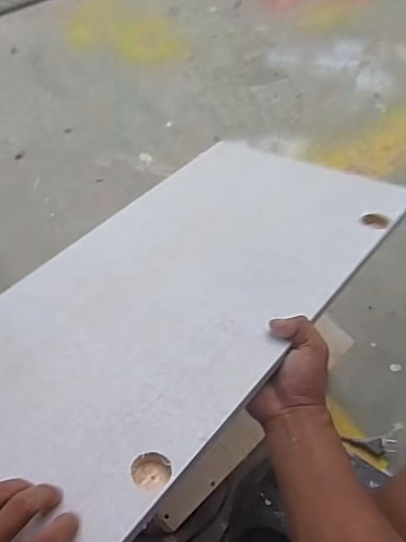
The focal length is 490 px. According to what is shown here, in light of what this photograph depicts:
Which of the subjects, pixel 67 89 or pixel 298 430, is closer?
pixel 298 430

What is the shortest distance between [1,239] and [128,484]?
851mm

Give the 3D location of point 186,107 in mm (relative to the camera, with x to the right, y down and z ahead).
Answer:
(-58, -408, 1401)

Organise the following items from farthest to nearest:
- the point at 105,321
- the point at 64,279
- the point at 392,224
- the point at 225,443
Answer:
1. the point at 225,443
2. the point at 392,224
3. the point at 64,279
4. the point at 105,321

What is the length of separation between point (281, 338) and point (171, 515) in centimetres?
38.7

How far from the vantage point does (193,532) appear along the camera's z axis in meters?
0.78

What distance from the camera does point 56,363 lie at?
19.32 inches

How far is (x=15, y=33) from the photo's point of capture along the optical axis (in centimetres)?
150.5

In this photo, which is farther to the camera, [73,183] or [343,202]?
[73,183]

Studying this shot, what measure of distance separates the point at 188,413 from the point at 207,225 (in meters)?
0.32

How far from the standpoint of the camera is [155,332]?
522 mm

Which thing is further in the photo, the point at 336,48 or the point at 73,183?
the point at 336,48

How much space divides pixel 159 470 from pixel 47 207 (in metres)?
0.88

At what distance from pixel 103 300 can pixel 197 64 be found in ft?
3.59

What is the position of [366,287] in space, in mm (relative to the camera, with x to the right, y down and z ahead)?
(336, 50, 1116)

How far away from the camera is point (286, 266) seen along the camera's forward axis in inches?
24.47

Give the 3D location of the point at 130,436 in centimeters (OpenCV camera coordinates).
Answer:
(-6.5, 15.0, 41.9)

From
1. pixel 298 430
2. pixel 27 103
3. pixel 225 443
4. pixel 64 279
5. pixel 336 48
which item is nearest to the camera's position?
pixel 298 430

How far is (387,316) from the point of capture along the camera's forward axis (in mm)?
1099

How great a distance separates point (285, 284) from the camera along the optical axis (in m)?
0.59

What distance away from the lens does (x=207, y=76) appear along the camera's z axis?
4.801 feet

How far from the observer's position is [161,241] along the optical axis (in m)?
0.66

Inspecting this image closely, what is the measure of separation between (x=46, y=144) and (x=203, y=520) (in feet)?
3.21
